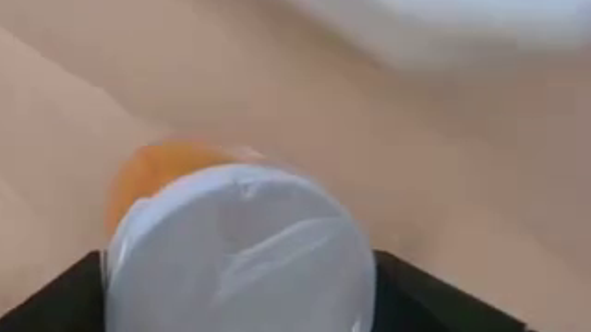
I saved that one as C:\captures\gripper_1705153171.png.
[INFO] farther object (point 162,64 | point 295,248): point 162,64
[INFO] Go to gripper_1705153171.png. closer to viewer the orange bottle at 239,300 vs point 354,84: the orange bottle at 239,300
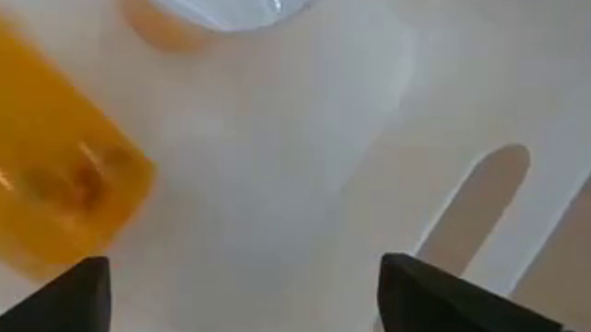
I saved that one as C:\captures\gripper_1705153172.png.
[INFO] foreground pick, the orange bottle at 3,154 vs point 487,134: the orange bottle at 3,154
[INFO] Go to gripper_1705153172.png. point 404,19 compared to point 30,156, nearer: point 30,156
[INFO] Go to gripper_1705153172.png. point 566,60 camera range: 22.7 cm
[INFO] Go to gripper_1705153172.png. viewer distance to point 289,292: 19.9 cm
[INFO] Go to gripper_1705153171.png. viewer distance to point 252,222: 8.9 cm
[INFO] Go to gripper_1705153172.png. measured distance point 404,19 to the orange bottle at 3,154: 13.3 cm
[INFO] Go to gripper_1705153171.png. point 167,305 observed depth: 8.6 cm
